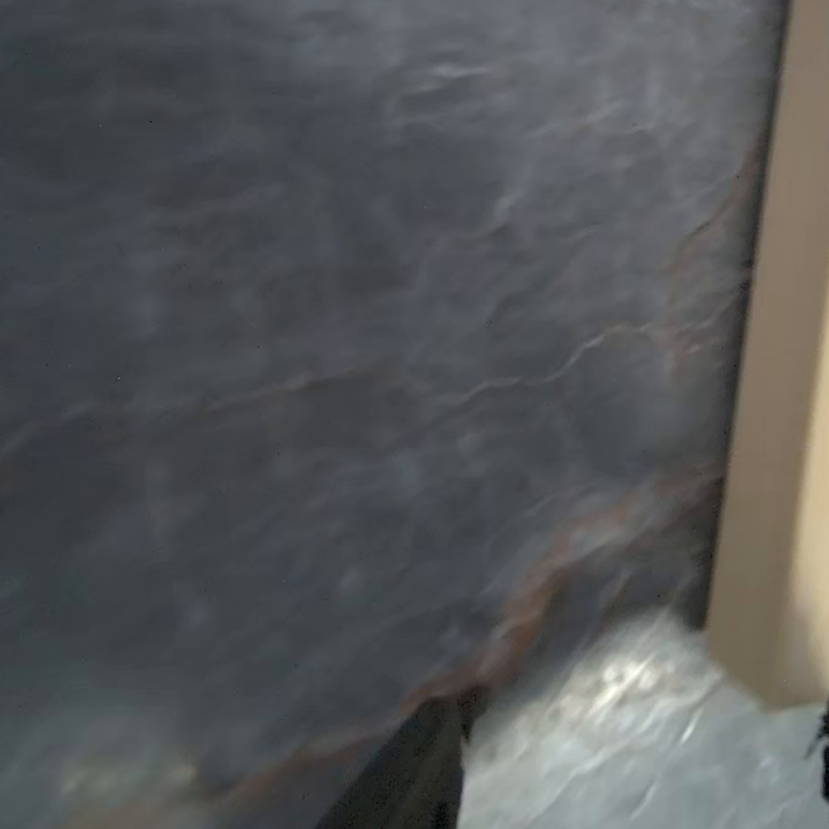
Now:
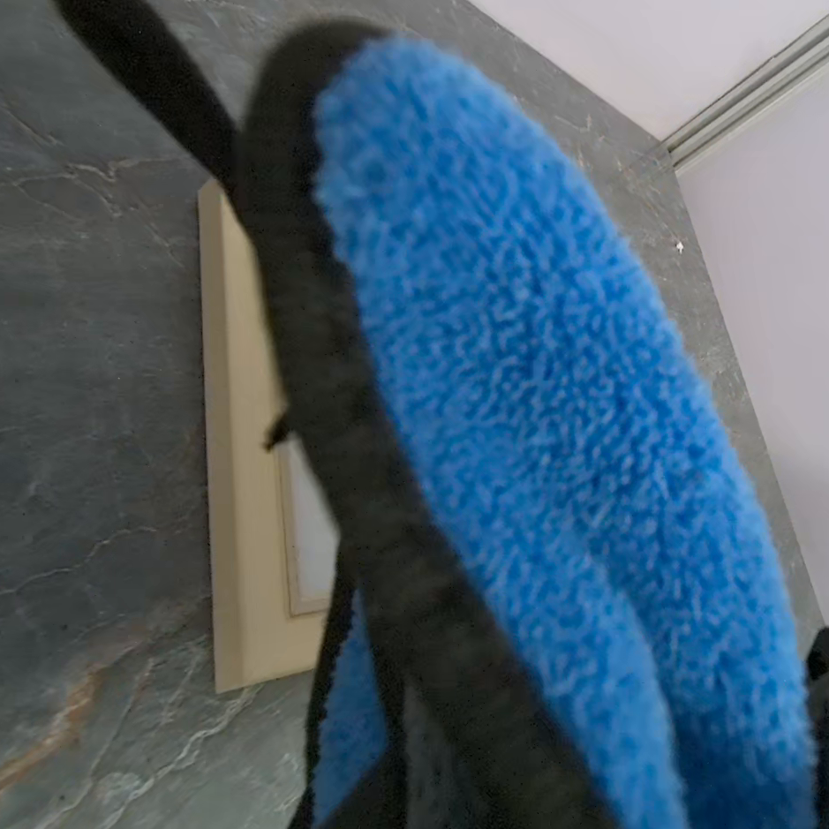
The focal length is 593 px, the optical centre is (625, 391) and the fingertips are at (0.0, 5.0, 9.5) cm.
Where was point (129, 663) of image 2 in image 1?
[598, 566]
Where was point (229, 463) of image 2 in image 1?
[826, 234]
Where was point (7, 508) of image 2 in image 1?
[465, 240]
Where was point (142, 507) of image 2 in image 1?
[652, 287]
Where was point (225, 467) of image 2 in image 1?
[804, 242]
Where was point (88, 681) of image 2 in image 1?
[543, 582]
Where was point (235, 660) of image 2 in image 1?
[762, 615]
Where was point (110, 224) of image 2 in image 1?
out of view
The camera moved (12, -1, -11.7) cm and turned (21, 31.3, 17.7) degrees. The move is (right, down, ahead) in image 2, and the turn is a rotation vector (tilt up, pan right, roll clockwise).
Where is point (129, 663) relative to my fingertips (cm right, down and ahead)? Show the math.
Match in image 1: (598, 566)
Lens distortion: small
Corrected for the turn = (598, 566) rotated by (-21, -31.3, -17.7) degrees = (308, 979)
Disparity in y = 979 - 663 = 316 px
Pixels from centre = 979 - 391 = 588 px
Depth = (focal length * move down - pixels from centre * move ahead) / disparity = (593 * (-1) - 588 * (-11.7)) / 316 = (-593 - (-6879.6)) / 316 = 6286.6 / 316 = 19.9 cm
Right of the camera: about -16.7 cm
Down from the camera: about 8.6 cm
From the fingertips = (right, down, depth) - fingertips = (-16.7, 8.6, 19.9) - (0.0, 5.0, 9.5) = (-16.7, 3.6, 10.4) cm
Between the fingers? no
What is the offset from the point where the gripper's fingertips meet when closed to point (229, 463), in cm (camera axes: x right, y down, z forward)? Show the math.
Match in image 1: (826, 234)
Lens distortion: small
Corrected for the turn = (826, 234) rotated by (-21, -31.3, -17.7) degrees = (472, 457)
Disparity in x = 472 - 229 = 243 px
Pixels from centre = 472 - 625 = -153 px
Depth = (focal length * move right - pixels from centre * move ahead) / disparity = (593 * 12 - (-153) * (-11.7)) / 243 = (7116 - 1790.1) / 243 = 5325.9 / 243 = 21.9 cm
Right of the camera: about -14.6 cm
Down from the camera: about 2.5 cm
From the fingertips = (right, down, depth) - fingertips = (-14.6, 2.5, 21.9) - (0.0, 5.0, 9.5) = (-14.6, -2.5, 12.4) cm
Between the fingers? no
